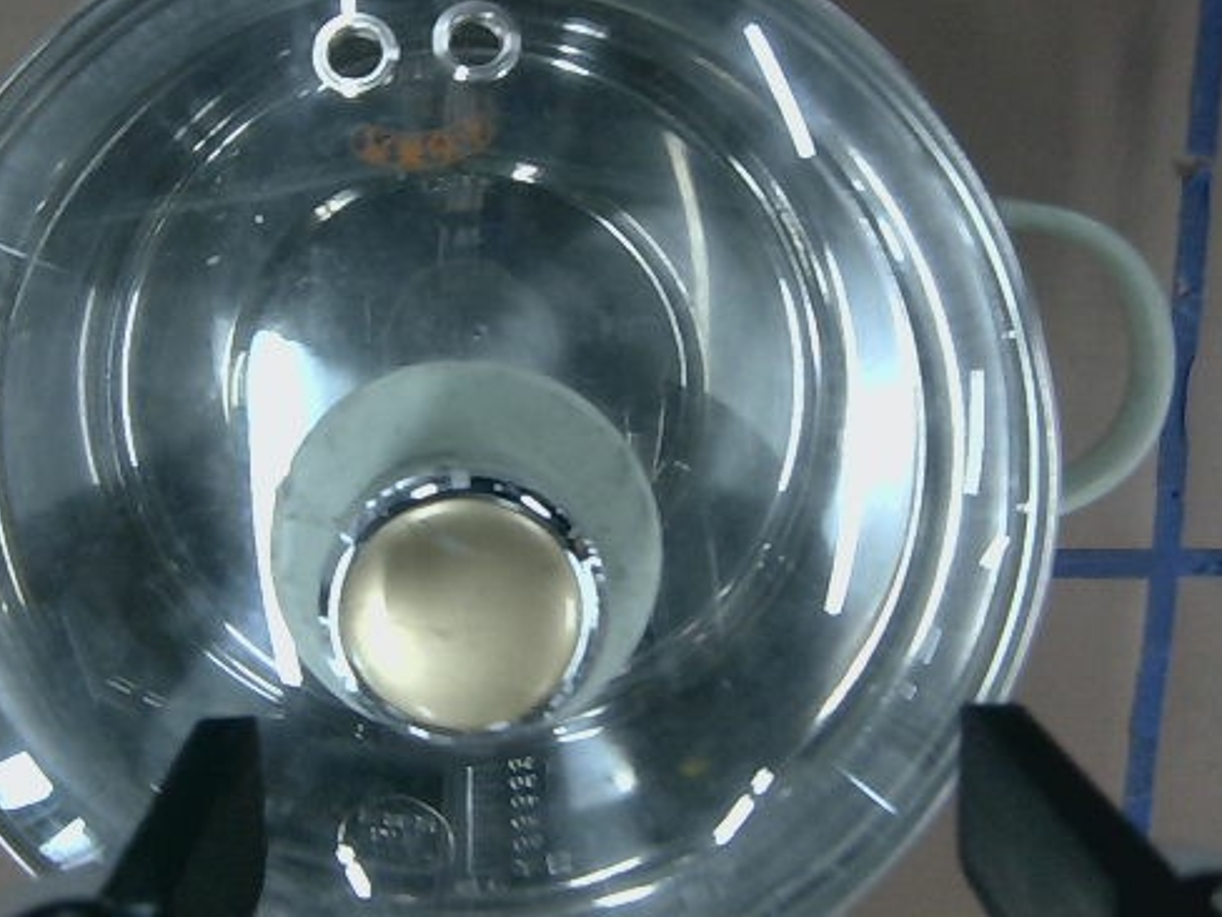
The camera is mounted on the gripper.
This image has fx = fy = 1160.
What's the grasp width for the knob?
37 mm
